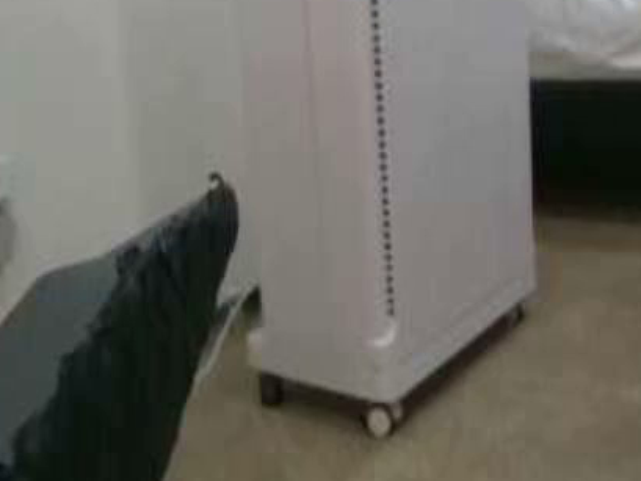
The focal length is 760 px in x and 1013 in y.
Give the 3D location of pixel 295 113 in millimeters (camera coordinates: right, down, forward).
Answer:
(-35, -152, 1238)

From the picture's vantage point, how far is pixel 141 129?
1.54m

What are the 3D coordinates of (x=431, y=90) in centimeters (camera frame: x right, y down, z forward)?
(18.3, -18.7, 124.1)

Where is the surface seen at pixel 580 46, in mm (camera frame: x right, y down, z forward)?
(734, -418, 2064)

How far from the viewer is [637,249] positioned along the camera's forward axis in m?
1.90

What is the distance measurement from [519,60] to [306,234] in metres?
0.51

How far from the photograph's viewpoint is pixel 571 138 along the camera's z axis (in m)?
2.16

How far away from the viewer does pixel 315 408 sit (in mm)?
1387

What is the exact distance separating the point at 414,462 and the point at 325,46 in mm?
498

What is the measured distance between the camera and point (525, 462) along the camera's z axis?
113.0 cm

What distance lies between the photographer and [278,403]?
4.665 ft

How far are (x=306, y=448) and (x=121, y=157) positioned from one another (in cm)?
55.7

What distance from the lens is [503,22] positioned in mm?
1401

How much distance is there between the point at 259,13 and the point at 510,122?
1.669ft

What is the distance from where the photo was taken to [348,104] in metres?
1.16

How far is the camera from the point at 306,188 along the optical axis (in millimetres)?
1251
